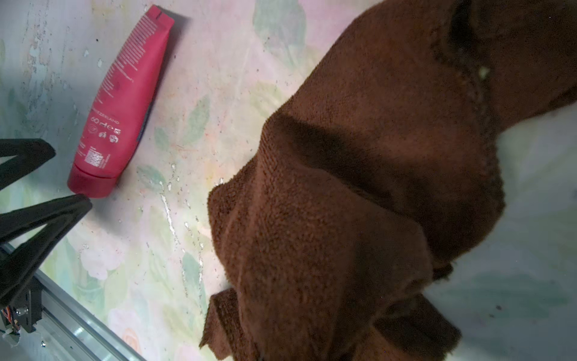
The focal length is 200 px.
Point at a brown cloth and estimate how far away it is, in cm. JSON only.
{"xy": [401, 158], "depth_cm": 9.4}
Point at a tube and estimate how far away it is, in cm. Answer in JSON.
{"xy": [117, 117], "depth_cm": 15.5}
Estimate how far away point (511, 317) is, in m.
0.09
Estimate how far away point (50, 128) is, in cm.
23.4
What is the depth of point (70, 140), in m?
0.22
